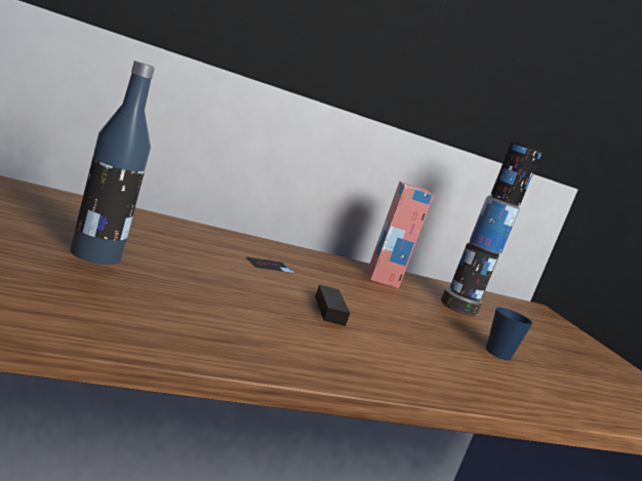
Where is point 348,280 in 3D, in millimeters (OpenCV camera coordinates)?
(57, 83, 1276)

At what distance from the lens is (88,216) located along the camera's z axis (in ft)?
2.998

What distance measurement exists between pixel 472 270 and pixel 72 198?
2.697ft

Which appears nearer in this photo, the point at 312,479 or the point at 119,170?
the point at 119,170

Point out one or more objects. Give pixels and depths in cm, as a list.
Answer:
- block (331,305): 101.7 cm
- cup (507,332): 109.1 cm
- can (515,173): 124.2 cm

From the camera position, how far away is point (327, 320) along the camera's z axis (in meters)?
1.006

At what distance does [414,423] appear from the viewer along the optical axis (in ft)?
2.689

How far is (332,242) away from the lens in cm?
151.1

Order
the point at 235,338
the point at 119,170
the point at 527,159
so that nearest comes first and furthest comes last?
the point at 235,338, the point at 119,170, the point at 527,159

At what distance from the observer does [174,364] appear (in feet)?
2.350

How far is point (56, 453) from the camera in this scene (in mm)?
1490

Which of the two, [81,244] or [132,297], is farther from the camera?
[81,244]

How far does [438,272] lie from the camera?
1.622m

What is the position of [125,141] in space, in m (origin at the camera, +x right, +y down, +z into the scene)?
(-0.280, -0.143, 0.888)

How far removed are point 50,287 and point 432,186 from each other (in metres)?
0.985

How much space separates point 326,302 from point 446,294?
1.318ft

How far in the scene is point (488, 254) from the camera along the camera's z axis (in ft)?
4.213

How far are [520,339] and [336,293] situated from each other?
13.54 inches
